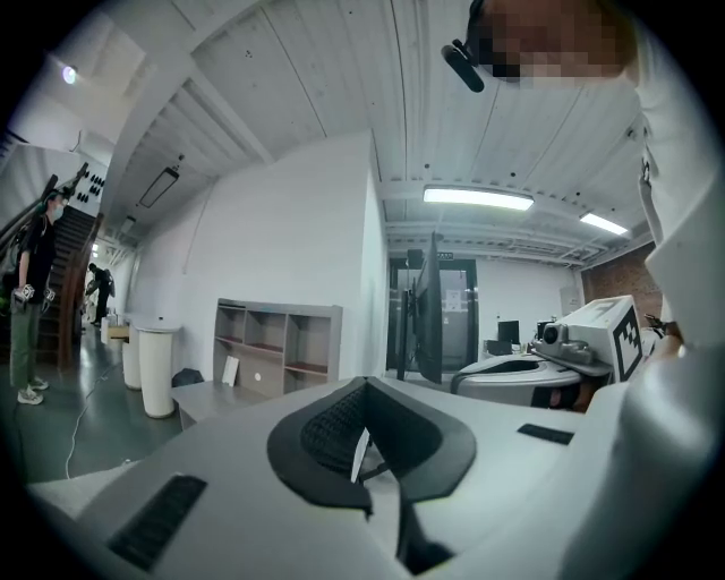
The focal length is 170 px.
Which one is farther, camera-wise: the spot at pixel column 453, row 254 or the spot at pixel column 259, row 184? Answer in a sentence. Answer: The spot at pixel column 453, row 254 is deeper.
delta depth the spot at pixel column 512, row 330 vs the spot at pixel column 363, row 320? Answer in a sentence. Answer: My estimate is 1.03 m.
which is deeper the spot at pixel column 403, row 165 or the spot at pixel column 506, row 269
Answer in a sentence. Answer: The spot at pixel column 506, row 269 is deeper.
I'd like the distance from the camera to the spot at pixel column 273, row 145. Tell me briefly. Answer: About 1.35 m from the camera.
In the actual world, the spot at pixel column 363, row 320 is how far from the spot at pixel column 403, row 165? Tell me briefly. Answer: Around 1.73 m.
If I drew a straight line from the spot at pixel column 273, row 145 to the spot at pixel column 453, row 254, how long would it be? Tell me briefly. Answer: About 3.28 m, straight-line.
